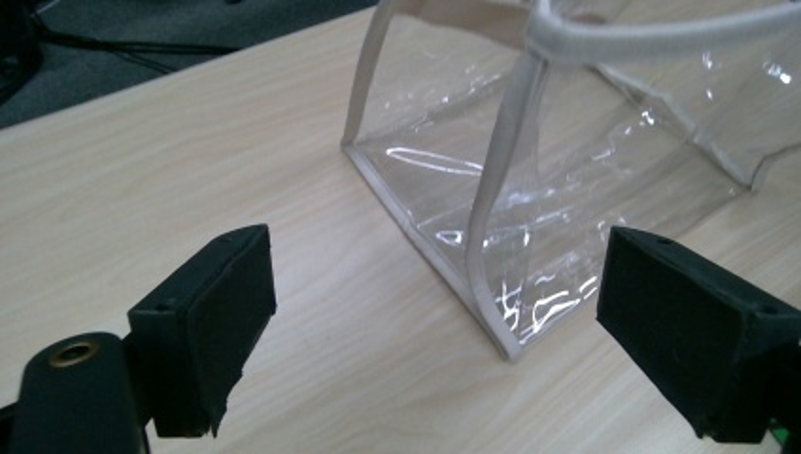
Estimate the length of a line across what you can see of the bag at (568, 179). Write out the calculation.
Real size ≈ 31.5 cm
Edge pixels: (367, 179), (762, 179)
Apparent size = 762 − 367 = 395 px
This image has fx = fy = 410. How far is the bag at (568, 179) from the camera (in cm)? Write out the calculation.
Depth = focal length × real size / apparent size = 410 × 31.5 / 395 = 32.7 cm
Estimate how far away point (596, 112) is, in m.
0.357
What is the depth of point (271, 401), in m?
0.239
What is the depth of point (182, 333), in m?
0.063
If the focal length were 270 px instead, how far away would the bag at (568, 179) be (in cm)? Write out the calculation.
Depth = focal length × real size / apparent size = 270 × 31.5 / 395 = 21.5 cm
